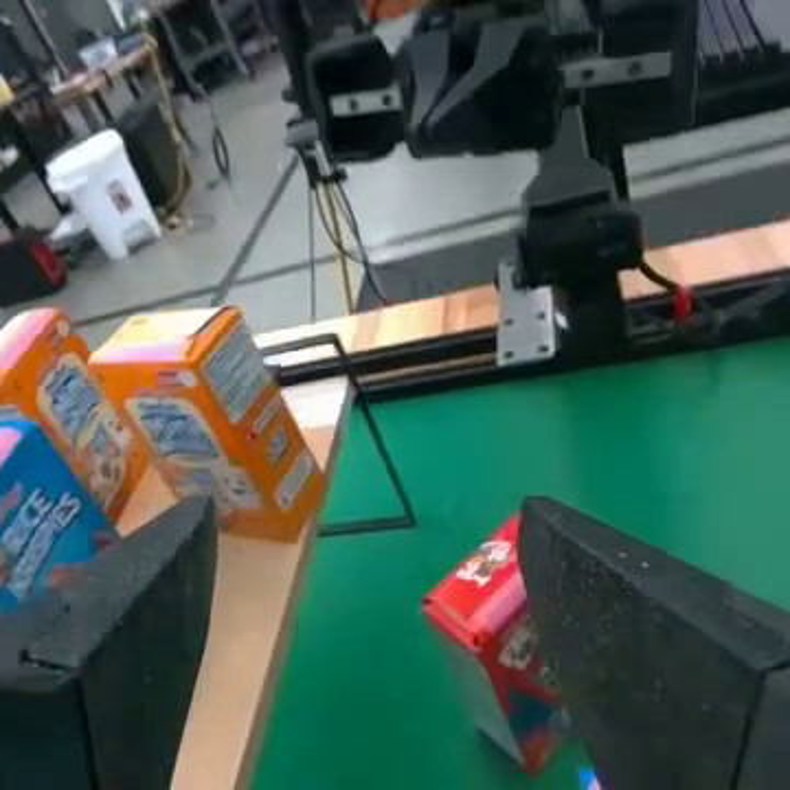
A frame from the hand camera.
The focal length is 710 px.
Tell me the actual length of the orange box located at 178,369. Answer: 130 mm
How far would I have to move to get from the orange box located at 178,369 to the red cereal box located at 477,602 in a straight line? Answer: 173 mm
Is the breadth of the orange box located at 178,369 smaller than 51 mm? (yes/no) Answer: no
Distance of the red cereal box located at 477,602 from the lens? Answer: 328 mm
